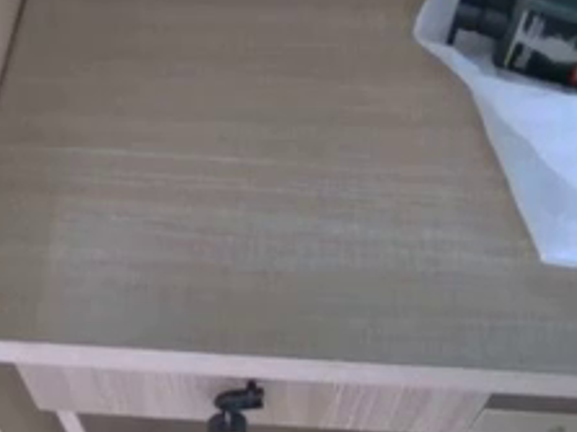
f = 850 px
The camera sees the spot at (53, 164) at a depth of 19.6 inches.
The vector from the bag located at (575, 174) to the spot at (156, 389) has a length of 10.3 inches.
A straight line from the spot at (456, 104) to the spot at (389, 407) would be 7.5 inches long.
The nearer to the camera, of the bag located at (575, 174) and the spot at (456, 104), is the bag located at (575, 174).
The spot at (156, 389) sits 20.0 inches from the camera.
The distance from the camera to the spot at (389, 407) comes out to 21.0 inches.
